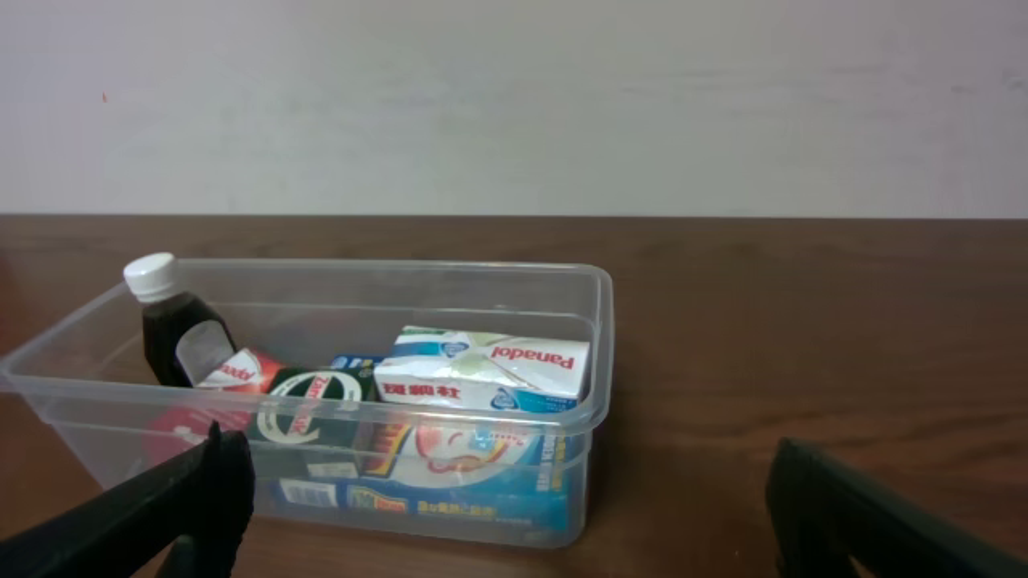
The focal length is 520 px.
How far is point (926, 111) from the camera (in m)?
0.49
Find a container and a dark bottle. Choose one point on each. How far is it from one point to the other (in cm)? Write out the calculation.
Container: pixel (309, 310), depth ~ 36.1 cm
Dark bottle: pixel (187, 339), depth ~ 33.6 cm
Gap in the image plane ~ 7.3 cm
Depth gap = 36.1 - 33.6 = 2.5 cm
Distance = sqrt(gap in the image plane**2 + depth gap**2) = sqrt(7.3**2 + 2.5**2) = 7.7 cm
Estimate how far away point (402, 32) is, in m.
0.55
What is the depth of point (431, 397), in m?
0.29
